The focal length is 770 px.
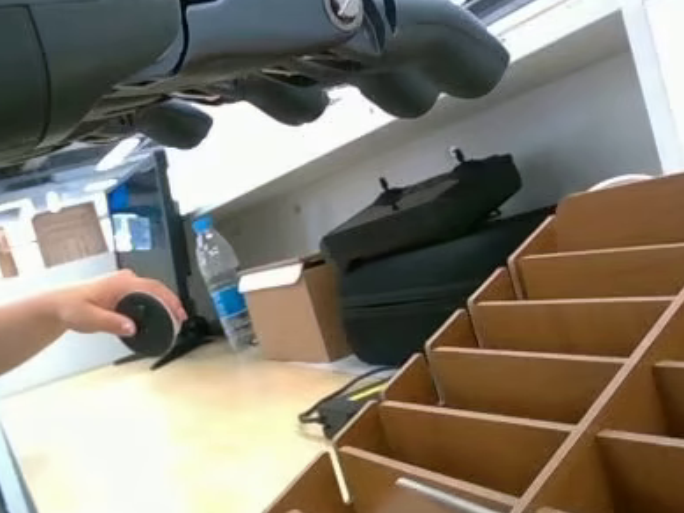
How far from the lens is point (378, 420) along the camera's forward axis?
0.876 ft

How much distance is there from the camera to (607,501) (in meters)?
0.180

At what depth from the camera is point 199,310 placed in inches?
53.61

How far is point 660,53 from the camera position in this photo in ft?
1.592
